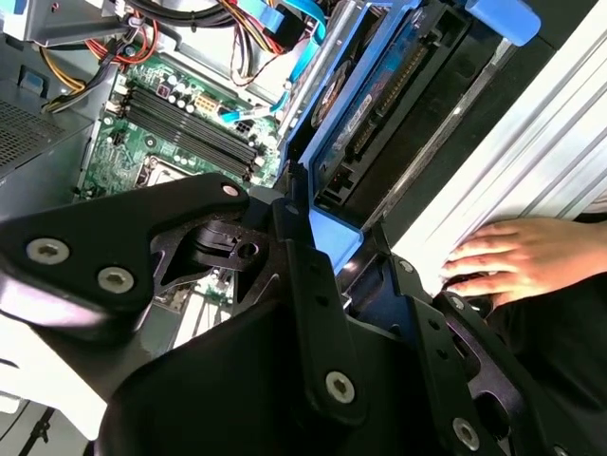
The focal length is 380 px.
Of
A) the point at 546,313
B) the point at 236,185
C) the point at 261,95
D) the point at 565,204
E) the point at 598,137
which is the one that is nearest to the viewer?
the point at 236,185

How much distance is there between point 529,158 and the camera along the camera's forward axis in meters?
0.408

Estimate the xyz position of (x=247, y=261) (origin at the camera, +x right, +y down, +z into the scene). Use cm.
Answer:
(-1.6, 1.0, 11.0)

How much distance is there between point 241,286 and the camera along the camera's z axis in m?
0.110

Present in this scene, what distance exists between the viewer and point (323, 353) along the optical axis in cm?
6.9

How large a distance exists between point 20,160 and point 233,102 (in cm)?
18.3

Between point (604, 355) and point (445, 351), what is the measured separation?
63.9cm

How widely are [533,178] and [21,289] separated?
0.477 meters

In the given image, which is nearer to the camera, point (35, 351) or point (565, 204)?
point (35, 351)

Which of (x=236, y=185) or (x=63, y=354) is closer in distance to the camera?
(x=63, y=354)

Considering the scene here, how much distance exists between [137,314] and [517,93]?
0.223 m

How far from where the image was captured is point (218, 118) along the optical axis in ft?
1.195

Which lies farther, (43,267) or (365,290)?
(365,290)

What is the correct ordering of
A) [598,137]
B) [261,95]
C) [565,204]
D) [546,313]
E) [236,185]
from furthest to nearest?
[546,313]
[565,204]
[598,137]
[261,95]
[236,185]

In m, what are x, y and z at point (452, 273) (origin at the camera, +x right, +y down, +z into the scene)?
(0.188, 0.059, 0.467)

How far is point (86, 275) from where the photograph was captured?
6.4 cm

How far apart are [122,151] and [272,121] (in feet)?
0.525

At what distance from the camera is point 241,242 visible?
0.351 ft

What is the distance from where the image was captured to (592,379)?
1.869ft

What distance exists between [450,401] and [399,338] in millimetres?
22

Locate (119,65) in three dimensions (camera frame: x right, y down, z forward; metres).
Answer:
(-0.165, -0.145, 0.336)

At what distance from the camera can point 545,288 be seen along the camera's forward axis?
424 mm

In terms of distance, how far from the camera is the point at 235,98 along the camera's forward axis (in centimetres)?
36.3
